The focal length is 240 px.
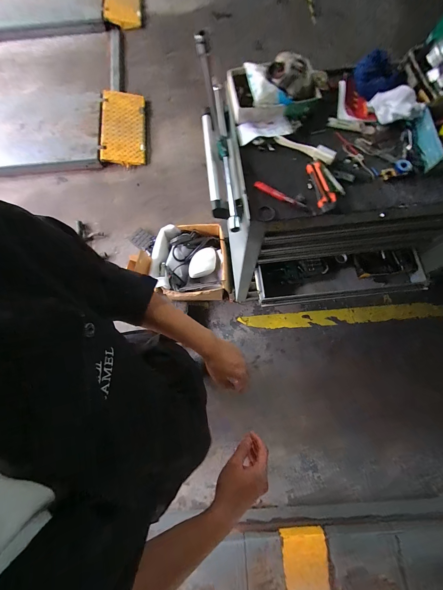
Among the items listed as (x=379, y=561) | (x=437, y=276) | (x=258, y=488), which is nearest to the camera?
(x=258, y=488)

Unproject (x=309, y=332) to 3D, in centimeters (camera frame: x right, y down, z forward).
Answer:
(56.1, 24.3, 155.7)

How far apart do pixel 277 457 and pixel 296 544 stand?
1.155 ft

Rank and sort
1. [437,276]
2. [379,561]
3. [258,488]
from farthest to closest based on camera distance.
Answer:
[437,276]
[379,561]
[258,488]

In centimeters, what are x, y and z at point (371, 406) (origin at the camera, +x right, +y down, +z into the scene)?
(92.8, 69.1, 150.0)

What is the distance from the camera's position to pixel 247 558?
1087 mm

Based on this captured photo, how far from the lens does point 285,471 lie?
1366 mm

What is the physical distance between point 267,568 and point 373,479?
733 mm

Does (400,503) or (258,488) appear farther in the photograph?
(400,503)

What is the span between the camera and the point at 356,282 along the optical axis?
96.4cm

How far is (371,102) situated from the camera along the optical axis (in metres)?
0.666

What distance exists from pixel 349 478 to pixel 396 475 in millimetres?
261

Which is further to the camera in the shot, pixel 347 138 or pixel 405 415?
pixel 405 415

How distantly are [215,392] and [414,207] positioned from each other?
1315mm

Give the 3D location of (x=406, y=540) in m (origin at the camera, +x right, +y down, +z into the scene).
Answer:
(0.823, 1.095, 1.083)

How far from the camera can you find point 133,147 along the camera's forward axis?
209.0 cm

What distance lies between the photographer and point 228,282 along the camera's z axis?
54.69 inches

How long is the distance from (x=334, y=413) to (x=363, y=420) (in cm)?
17.8

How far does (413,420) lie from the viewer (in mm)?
1483

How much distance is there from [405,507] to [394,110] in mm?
1755

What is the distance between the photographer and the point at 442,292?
5.023 ft

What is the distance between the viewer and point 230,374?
0.491m

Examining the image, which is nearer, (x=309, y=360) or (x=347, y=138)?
(x=347, y=138)
